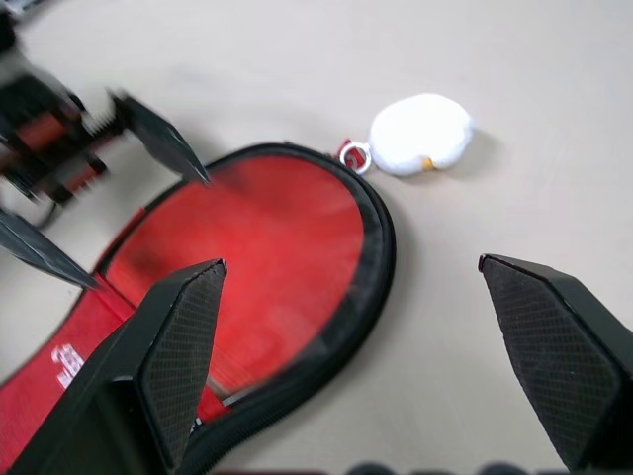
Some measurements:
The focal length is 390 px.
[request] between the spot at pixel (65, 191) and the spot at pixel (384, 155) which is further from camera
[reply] The spot at pixel (384, 155) is further.
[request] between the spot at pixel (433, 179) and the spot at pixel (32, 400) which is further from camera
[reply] The spot at pixel (433, 179) is further.
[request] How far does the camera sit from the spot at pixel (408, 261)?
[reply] Close to 23.2cm.
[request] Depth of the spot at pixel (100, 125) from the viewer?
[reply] Around 22.7cm.
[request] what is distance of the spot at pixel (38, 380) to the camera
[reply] Close to 21.7cm.
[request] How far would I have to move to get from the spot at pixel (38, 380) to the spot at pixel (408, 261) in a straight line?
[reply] My estimate is 22.2cm.
